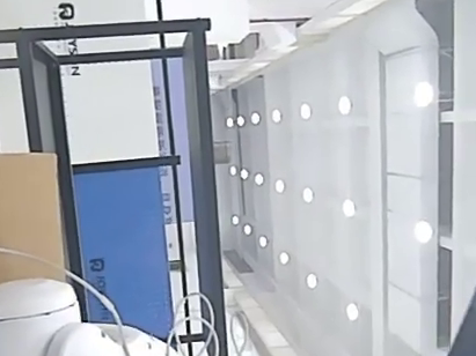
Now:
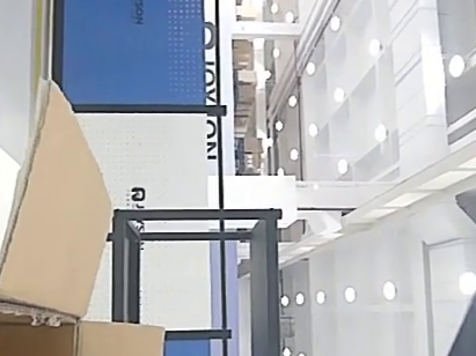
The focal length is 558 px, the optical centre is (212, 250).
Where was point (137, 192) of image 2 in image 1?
[65, 8]
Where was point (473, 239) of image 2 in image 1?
[430, 47]
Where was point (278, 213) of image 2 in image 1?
[206, 23]
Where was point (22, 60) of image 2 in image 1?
out of view
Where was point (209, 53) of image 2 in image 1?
out of view
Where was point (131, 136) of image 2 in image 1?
out of view
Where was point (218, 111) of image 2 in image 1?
out of view
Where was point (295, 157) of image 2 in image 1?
out of view
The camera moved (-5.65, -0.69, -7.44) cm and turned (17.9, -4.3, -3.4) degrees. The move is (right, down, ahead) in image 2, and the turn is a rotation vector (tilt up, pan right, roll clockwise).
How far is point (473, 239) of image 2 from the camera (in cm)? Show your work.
Same point in image 1: (430, 47)
Lens distortion: small
Without the rotation = (430, 47) rotated by (-17.9, 4.3, 3.4) degrees = (472, 240)
Shift in x = 472 - 473 = -1 px, too small to triangulate
Estimated depth ≈ 541.5 cm
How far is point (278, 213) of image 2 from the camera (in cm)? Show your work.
Same point in image 1: (206, 23)
Lens distortion: small
Without the rotation = (206, 23) rotated by (-17.9, 4.3, 3.4) degrees = (255, 210)
Shift in x = 255 - 278 = -23 px
Pixels from centre = 255 - 212 = 43 px
Depth = (focal length · move right - pixels from centre · move ahead) / shift = (558 · (-5.65) - 43 · (-7.44)) / (-23) = (-3152.7 - (-319.92)) / (-23) = -2832.78 / (-23) = 123.2 cm
